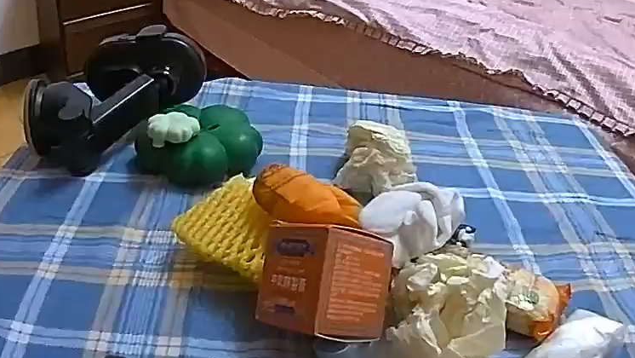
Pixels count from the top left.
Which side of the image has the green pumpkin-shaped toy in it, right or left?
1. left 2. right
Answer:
1
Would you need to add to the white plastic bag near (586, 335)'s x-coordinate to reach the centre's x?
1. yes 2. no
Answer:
2
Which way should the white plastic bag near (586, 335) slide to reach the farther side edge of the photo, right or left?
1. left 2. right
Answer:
1
